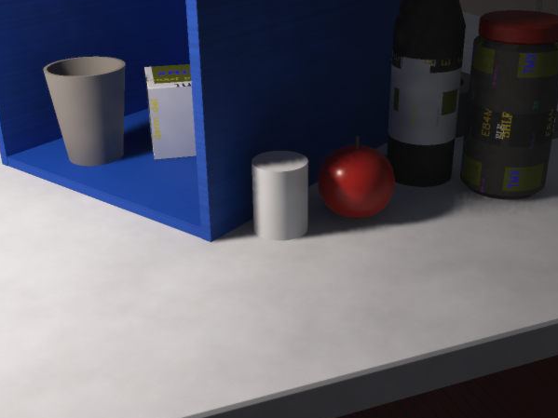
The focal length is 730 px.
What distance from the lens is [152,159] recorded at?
0.696m

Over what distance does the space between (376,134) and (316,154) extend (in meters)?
0.107

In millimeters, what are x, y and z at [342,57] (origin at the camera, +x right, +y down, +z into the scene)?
(56, -134, 647)

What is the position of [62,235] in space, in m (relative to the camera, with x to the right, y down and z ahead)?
(-0.171, 0.021, 0.578)

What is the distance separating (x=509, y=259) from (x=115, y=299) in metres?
0.282

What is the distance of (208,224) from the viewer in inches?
22.01

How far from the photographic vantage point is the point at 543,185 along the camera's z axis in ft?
2.069

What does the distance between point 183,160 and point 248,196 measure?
0.129 m

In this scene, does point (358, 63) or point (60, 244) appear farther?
point (358, 63)

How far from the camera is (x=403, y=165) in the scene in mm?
651

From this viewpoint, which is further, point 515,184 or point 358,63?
point 358,63

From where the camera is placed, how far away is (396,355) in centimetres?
43.4

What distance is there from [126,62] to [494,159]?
16.17 inches

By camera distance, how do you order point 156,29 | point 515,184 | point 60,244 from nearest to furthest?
point 60,244
point 515,184
point 156,29

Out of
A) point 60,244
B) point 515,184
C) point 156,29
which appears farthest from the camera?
point 156,29

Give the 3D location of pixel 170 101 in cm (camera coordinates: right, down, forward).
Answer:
(-10.0, -9.9, 67.3)

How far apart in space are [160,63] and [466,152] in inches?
14.94

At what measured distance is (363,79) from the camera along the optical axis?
68.6 centimetres

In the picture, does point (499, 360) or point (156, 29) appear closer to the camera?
point (499, 360)

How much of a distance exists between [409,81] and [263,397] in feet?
1.066

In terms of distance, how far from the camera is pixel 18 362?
432 mm

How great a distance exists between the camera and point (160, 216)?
59.2 centimetres

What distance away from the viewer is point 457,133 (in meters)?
0.765
